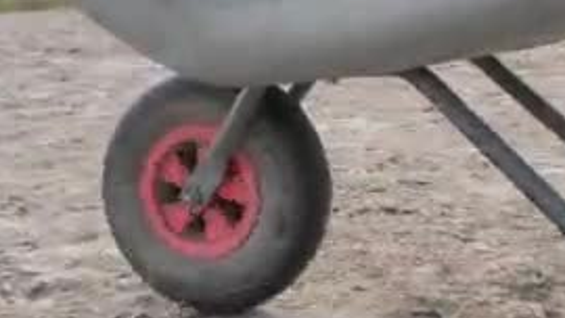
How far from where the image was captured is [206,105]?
2040 mm

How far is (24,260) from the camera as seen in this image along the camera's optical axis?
2497mm

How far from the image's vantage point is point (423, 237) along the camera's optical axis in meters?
2.64

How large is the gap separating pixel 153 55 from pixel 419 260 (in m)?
0.86

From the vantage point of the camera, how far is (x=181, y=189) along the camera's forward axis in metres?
2.08

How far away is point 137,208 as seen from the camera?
210 centimetres

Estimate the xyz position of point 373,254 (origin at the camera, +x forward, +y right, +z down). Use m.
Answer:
(2.53, 0.19, 0.20)

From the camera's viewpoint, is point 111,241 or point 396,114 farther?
point 396,114

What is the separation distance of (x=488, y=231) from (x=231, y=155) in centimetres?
88

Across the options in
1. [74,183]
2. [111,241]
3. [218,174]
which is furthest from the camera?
[74,183]

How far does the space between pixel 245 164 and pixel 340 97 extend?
2.75 meters

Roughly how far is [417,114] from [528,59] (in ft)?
6.06

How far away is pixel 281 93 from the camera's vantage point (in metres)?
2.02

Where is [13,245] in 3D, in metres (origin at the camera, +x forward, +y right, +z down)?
(2.61, -0.57, 0.18)

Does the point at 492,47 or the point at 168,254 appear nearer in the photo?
the point at 492,47

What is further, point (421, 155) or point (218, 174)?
point (421, 155)

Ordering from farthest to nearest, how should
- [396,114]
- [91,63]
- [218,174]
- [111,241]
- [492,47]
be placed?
[91,63] > [396,114] > [111,241] > [218,174] > [492,47]

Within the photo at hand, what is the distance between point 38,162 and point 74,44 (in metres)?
3.99

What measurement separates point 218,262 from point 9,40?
6.15m

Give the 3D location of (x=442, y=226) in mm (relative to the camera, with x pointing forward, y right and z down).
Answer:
(2712, 355, 151)

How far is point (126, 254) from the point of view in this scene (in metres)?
2.12

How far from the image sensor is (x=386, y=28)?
1.63 meters

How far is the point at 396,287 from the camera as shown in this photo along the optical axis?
2300mm
